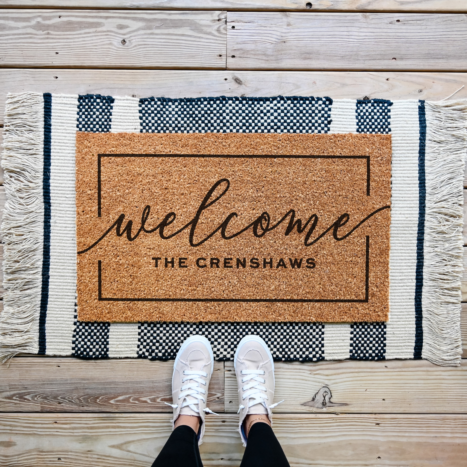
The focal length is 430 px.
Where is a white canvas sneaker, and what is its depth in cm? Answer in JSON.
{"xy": [192, 379], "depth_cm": 103.0}
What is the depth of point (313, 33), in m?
1.059
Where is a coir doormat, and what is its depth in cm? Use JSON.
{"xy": [232, 226], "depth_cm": 104.6}
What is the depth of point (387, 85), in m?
1.065
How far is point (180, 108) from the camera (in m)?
1.054
